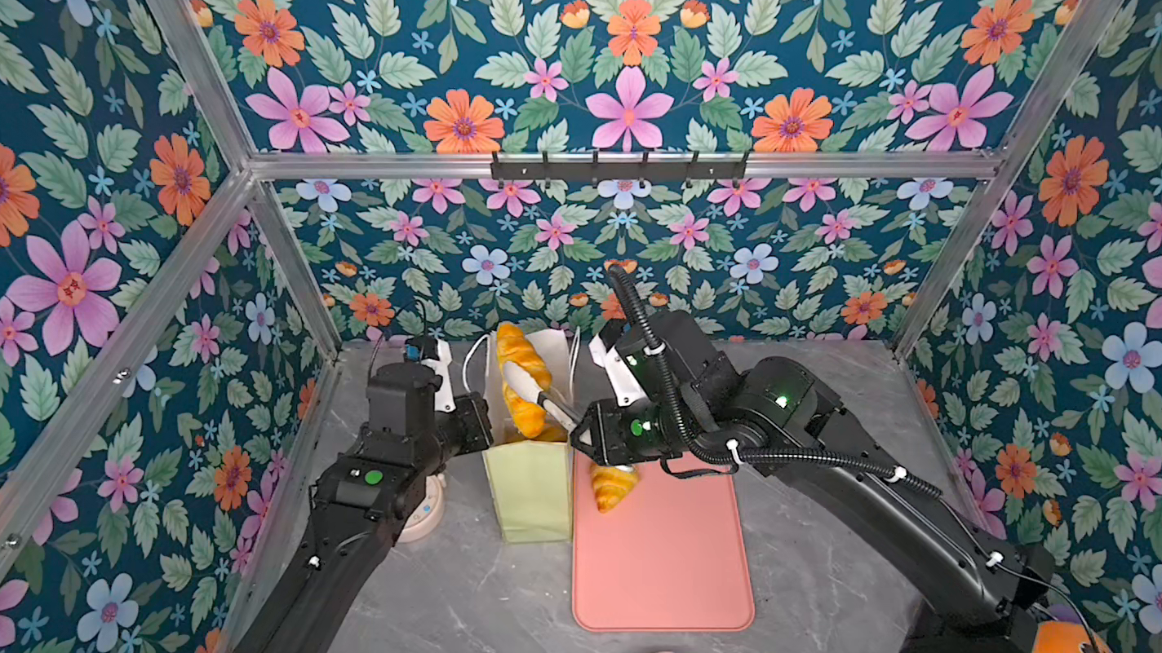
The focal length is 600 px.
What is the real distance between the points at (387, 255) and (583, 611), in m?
0.718
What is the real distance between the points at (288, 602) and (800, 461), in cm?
40.1
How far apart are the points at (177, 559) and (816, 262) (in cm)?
115.0
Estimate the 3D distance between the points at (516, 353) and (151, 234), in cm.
50.2
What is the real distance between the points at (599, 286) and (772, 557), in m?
0.582
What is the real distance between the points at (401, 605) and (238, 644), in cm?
48.8
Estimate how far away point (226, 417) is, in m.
0.949
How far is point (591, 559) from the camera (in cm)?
93.0
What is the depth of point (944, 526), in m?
0.436
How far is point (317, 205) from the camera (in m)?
1.024
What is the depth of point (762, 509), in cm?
100.5
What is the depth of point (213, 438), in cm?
91.6
